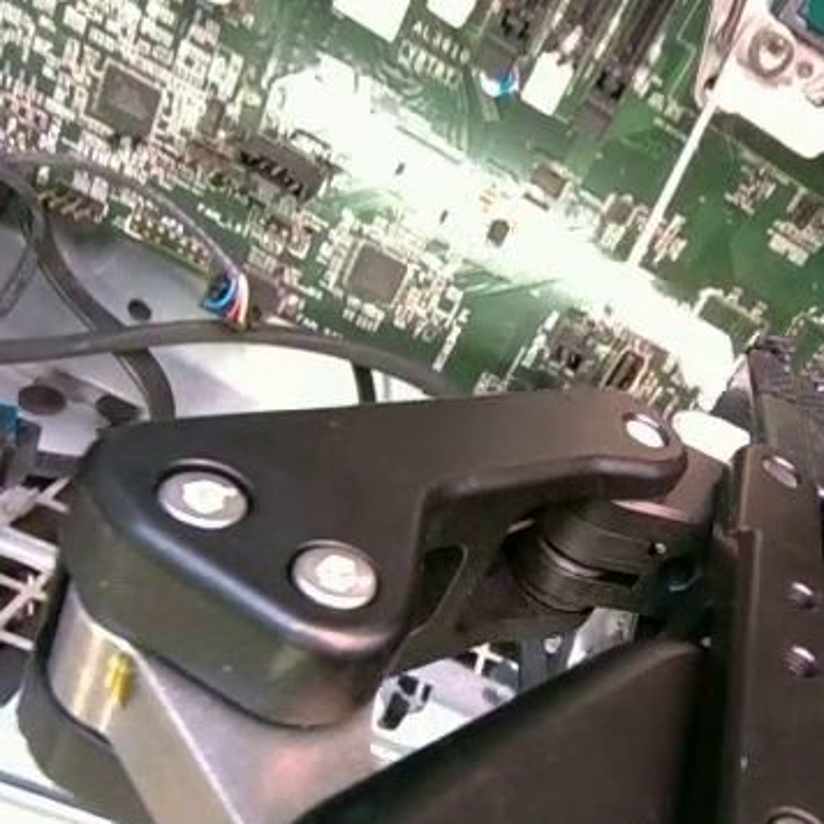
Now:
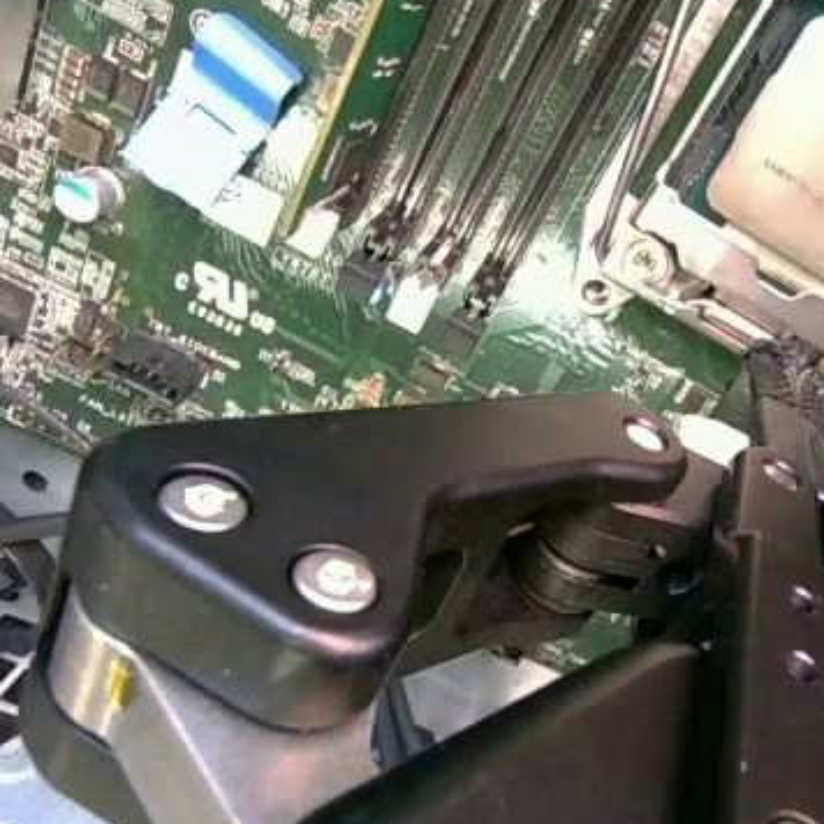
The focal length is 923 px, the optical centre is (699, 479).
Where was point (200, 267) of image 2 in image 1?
[326, 62]
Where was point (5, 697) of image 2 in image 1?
hidden
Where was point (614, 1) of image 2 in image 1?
out of view
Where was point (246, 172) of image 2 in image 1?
out of view
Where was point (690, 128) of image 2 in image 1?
out of view
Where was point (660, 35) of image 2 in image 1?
out of view
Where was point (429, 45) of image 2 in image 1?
out of view
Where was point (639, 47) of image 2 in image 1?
out of view
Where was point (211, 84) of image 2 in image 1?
out of view
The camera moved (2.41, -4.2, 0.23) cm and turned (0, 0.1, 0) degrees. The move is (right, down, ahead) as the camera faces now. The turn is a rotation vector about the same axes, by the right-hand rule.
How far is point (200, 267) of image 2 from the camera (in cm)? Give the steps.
Match in image 1: (326, 62)
Lens distortion: small
With the camera's turn undone = (326, 62) rotated by (0, -0.1, 0) degrees = (324, 62)
Shift in y = 62 - 267 = -205 px
Pixels from centre = 62 - 479 = -417 px
Depth = (focal length * move down - pixels from centre * move ahead) / shift = (923 * (-4.2) - (-417) * 0.23) / (-205) = (-3876.6 - (-95.91)) / (-205) = -3780.69 / (-205) = 18.4 cm
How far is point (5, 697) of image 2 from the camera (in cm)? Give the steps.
Match in image 1: hidden, so can't triangulate
Depth: about 21.9 cm
